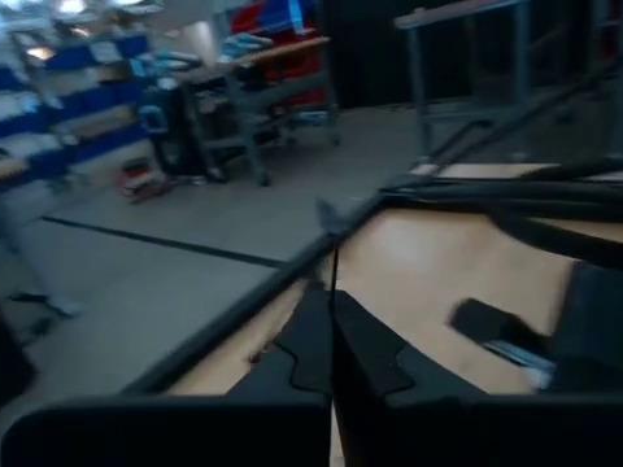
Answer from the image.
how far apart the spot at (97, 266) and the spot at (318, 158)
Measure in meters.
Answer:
1.991 m
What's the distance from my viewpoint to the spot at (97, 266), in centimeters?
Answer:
264.4 cm
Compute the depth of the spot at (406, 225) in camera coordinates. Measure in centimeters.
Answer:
55.9 cm
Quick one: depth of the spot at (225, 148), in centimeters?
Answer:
385.7 cm
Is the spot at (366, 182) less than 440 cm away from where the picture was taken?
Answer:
yes
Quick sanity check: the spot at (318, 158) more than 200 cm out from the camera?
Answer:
yes
